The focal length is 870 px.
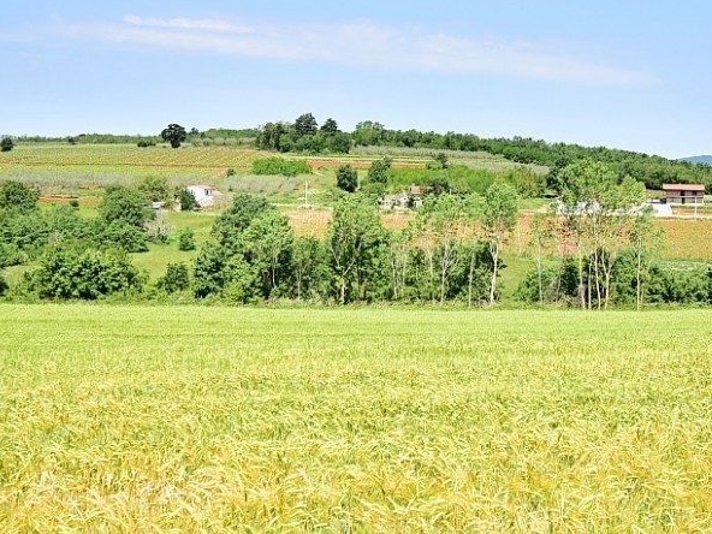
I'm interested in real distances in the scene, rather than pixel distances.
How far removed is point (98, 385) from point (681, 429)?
13.9 metres

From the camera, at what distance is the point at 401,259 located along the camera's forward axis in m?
78.8

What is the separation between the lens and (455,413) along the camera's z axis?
53.1ft

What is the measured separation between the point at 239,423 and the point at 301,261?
64263 millimetres

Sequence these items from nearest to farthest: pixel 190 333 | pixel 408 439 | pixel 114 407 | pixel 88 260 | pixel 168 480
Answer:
pixel 168 480, pixel 408 439, pixel 114 407, pixel 190 333, pixel 88 260

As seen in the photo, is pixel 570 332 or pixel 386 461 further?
pixel 570 332

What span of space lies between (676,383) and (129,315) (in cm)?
3854

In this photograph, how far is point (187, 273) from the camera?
263 ft

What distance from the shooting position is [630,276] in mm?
77242

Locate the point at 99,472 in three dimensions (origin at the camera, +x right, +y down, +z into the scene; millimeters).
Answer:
(-3078, 2460, 10696)

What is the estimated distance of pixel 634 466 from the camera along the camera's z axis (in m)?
9.69

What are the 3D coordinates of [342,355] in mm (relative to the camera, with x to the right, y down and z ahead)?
(-445, 2972, 29587)

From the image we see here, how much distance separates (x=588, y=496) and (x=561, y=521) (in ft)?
1.99

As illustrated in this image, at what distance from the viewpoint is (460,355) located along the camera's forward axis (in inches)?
1159

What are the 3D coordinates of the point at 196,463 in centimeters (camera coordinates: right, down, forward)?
(-199, 246, 1112)

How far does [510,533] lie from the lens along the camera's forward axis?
281 inches

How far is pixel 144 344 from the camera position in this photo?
3501 centimetres

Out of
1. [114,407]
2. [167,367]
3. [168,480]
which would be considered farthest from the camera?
[167,367]

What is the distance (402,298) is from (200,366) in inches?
2038

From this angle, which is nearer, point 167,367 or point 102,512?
point 102,512

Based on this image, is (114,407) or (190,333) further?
(190,333)

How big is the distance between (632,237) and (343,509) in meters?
72.7

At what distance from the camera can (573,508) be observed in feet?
25.5
